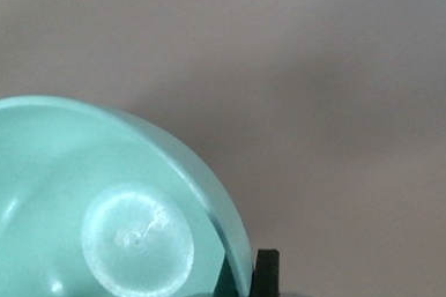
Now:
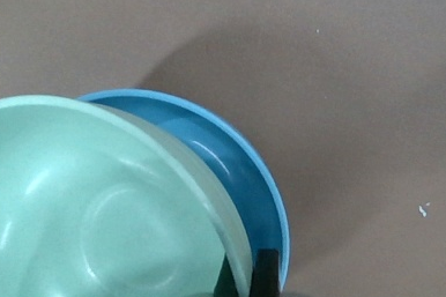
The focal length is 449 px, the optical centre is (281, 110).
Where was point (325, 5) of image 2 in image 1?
hidden
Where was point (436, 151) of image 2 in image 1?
hidden
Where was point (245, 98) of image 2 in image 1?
hidden
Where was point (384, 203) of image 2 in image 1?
out of view
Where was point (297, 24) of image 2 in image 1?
hidden
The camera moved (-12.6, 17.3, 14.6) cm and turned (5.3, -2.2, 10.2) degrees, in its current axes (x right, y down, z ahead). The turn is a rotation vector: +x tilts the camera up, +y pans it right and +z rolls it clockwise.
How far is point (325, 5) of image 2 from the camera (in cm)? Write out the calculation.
Same point in image 1: hidden, so can't triangulate
Depth ~ 22.1 cm
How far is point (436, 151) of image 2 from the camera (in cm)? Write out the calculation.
Same point in image 1: hidden, so can't triangulate
Depth ~ 22.7 cm
